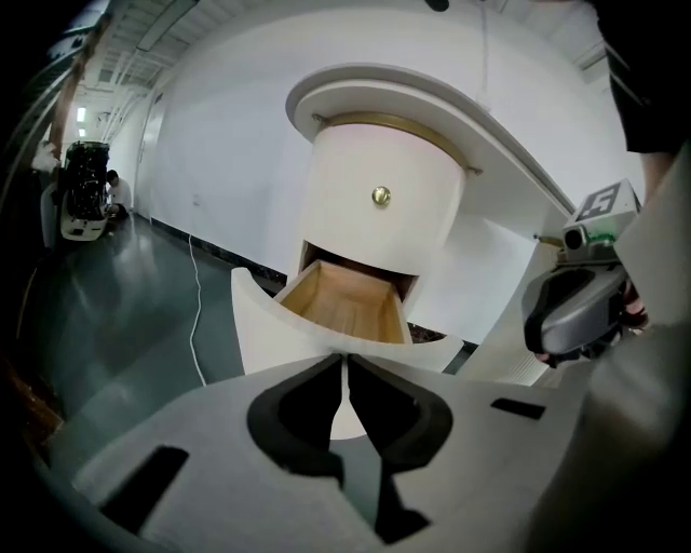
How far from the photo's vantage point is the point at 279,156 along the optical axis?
2.462 ft

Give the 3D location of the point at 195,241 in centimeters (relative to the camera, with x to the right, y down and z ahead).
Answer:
(-128.9, -29.5, 109.3)

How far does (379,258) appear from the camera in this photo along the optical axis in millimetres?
269

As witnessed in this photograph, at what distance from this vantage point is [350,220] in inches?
10.09

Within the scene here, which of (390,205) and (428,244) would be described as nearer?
(390,205)

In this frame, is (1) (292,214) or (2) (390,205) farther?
(1) (292,214)

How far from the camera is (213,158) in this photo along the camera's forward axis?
82.9cm

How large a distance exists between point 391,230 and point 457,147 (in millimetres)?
208

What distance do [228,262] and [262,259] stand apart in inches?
13.79

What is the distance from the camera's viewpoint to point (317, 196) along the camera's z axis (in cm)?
27.9

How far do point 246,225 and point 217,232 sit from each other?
32.5cm

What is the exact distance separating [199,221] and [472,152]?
165.2cm

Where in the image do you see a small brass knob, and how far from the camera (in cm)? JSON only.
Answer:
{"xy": [380, 197], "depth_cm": 22.5}

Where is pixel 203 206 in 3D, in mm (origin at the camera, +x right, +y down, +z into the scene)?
(-1106, -535, 970)

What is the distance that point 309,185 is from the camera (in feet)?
0.989

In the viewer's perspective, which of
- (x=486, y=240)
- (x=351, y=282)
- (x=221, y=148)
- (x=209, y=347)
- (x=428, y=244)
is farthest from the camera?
(x=221, y=148)

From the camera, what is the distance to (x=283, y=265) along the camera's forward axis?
37.55 inches

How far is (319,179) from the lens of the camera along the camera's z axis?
27.3cm
